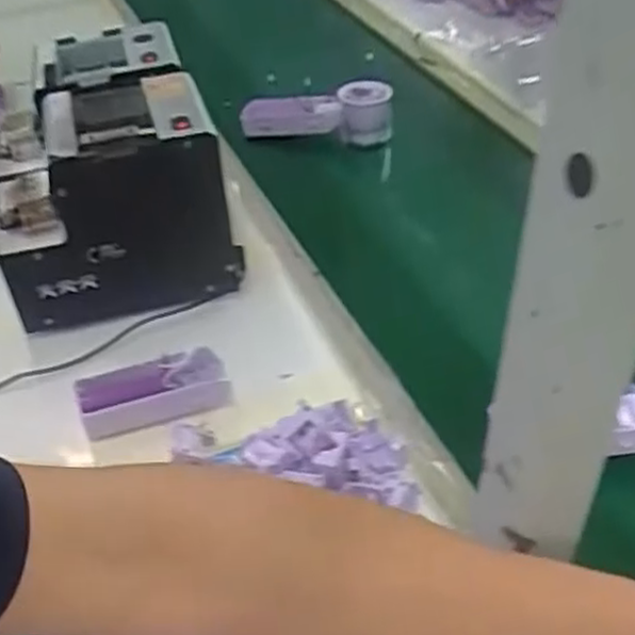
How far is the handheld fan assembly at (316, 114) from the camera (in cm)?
92.3
